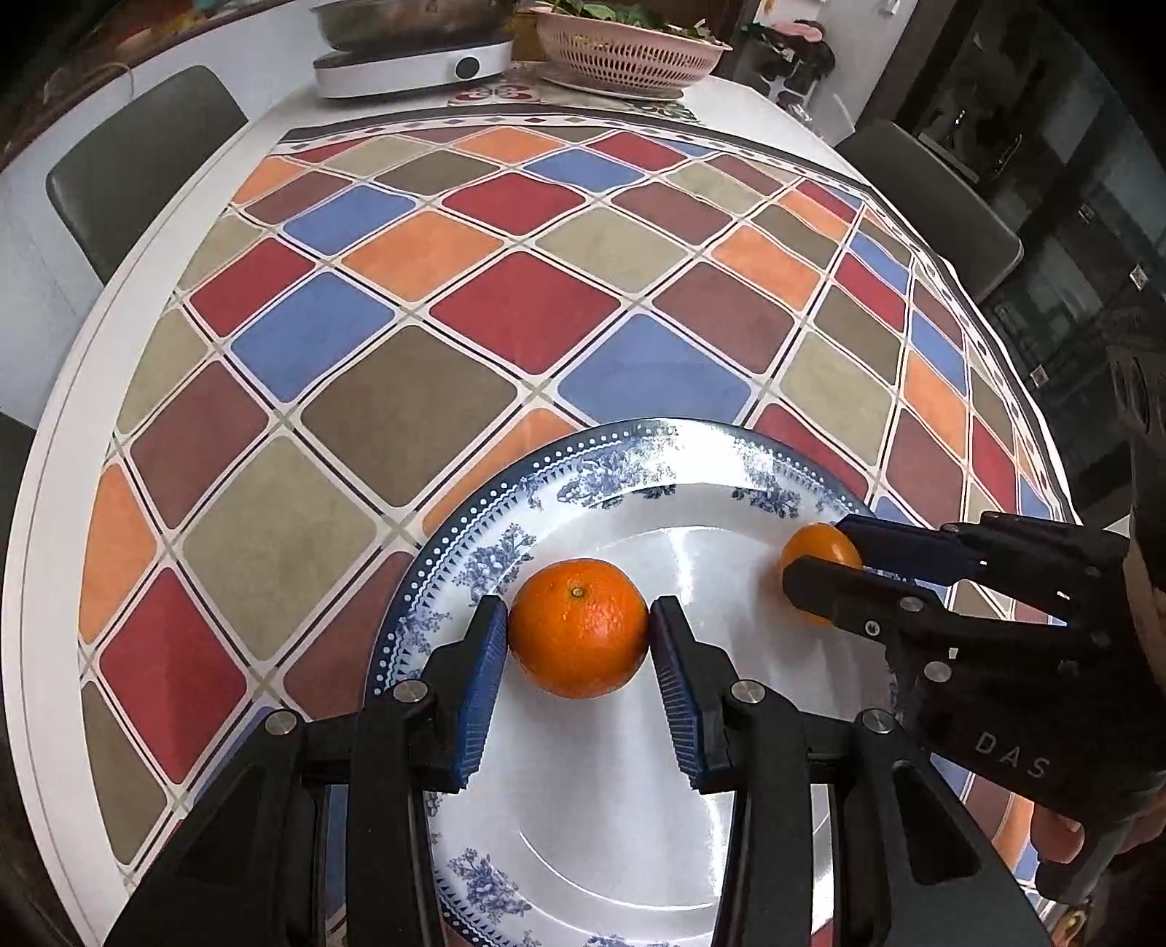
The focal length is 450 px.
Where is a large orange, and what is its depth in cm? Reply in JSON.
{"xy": [576, 629], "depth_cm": 10.8}
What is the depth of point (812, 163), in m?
0.397
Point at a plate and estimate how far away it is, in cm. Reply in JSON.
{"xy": [576, 836], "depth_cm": 11.2}
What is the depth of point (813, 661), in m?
0.147
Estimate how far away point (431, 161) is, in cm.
25.3
